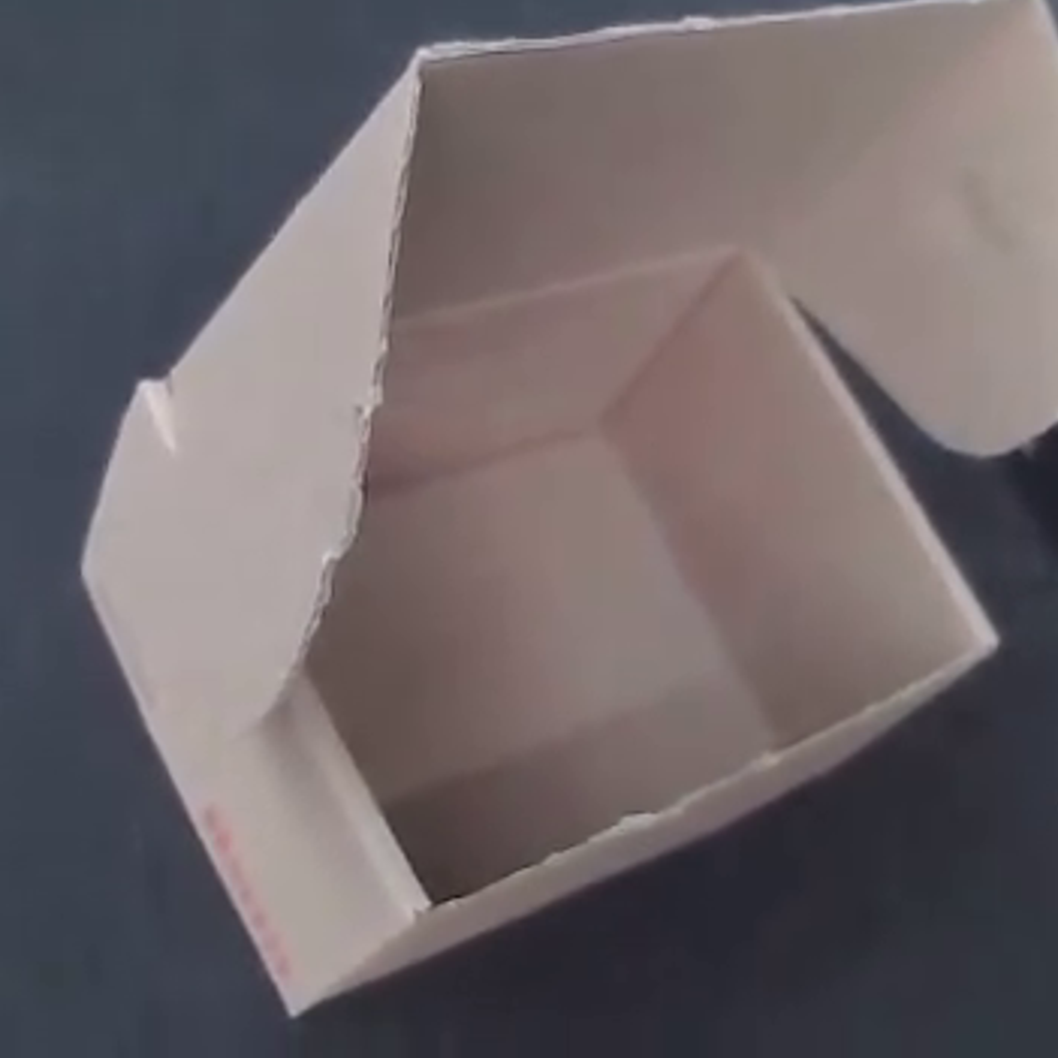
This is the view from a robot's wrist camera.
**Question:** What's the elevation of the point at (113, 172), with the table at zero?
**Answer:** 0.0 inches

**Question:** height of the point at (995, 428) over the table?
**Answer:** 4.4 inches

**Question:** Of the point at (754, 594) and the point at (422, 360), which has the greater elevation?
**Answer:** The point at (422, 360)

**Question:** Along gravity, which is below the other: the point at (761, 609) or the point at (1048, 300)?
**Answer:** The point at (761, 609)

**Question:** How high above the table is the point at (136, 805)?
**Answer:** 0.0 inches

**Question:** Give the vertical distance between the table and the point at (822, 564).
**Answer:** 2.2 inches

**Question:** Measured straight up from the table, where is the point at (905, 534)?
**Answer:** 3.5 inches

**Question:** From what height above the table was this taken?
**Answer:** 14.7 inches

